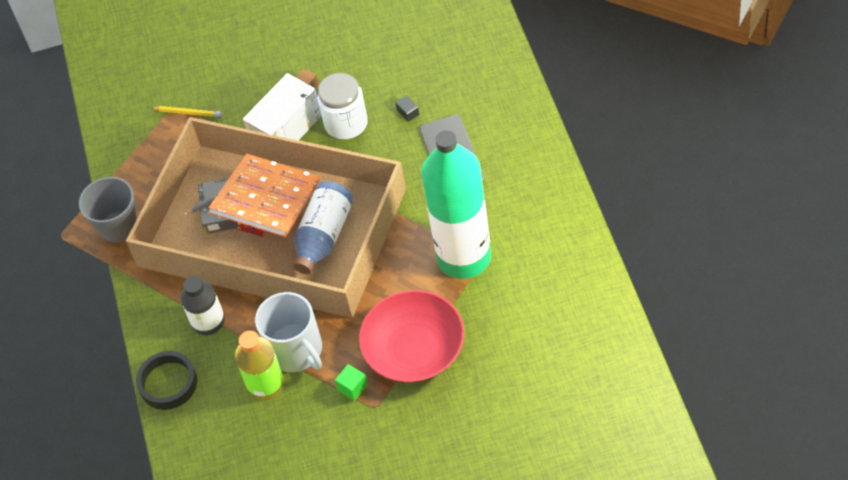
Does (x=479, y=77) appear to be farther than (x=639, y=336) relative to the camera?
Yes

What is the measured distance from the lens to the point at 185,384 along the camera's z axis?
8.458 ft

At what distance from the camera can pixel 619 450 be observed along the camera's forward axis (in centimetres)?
243.7

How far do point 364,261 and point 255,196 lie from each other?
0.666ft

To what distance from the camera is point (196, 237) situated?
2728 millimetres

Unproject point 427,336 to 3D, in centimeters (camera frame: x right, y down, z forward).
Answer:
(0.5, 15.1, 257.4)

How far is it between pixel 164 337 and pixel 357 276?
327 mm

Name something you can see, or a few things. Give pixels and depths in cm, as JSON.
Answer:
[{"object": "bottle", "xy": [321, 224], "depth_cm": 264.0}, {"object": "bowl", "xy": [411, 336], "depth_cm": 257.7}]

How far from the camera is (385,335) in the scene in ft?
8.46

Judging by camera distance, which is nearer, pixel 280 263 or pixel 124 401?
pixel 280 263

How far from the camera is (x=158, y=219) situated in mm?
2737

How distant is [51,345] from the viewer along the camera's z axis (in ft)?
12.09

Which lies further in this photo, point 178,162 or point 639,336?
point 178,162

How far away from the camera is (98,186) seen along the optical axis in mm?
2726

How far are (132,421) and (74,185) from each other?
2.215 feet

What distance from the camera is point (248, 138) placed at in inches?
108.80

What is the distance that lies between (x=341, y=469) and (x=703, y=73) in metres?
1.81

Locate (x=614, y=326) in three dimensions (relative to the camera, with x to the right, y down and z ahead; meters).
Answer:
(0.295, 0.134, 2.556)
